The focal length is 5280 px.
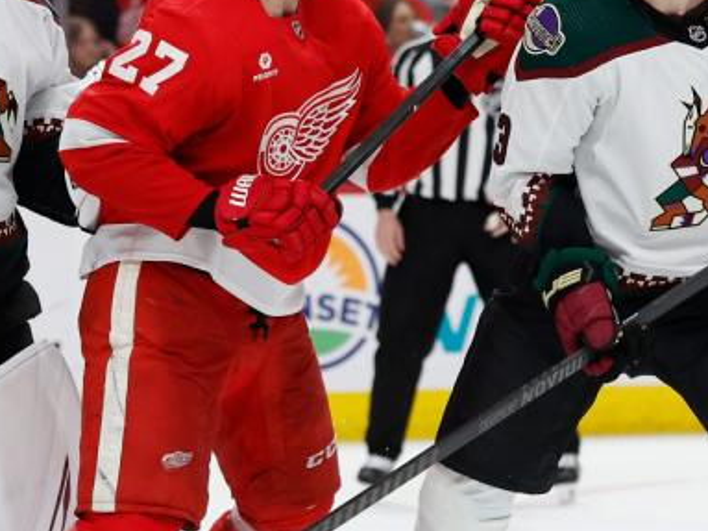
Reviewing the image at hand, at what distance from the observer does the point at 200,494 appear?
21.6ft

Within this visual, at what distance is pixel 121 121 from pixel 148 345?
304 mm

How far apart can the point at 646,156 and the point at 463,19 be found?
0.44 meters

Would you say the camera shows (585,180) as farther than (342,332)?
No

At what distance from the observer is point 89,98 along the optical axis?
6.43 m

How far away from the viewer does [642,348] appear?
661cm

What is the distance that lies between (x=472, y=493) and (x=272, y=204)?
27.4 inches

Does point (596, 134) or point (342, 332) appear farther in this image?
point (342, 332)

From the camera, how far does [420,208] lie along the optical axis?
11.7 meters

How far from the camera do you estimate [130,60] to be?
6.45 meters

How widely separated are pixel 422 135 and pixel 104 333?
0.59m

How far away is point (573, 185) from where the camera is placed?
22.2 ft

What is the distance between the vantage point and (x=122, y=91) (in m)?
6.41

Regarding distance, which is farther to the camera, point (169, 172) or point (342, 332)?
point (342, 332)

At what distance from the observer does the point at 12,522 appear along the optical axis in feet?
22.4

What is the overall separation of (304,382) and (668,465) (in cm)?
615

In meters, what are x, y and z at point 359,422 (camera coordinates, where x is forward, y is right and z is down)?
(13.96, 0.01, 0.41)

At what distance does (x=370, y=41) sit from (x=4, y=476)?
2.46 feet

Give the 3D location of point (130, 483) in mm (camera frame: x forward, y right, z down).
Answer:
(6442, -273, 266)

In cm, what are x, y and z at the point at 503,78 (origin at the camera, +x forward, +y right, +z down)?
(686, 19, -24)

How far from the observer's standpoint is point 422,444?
13.6 metres
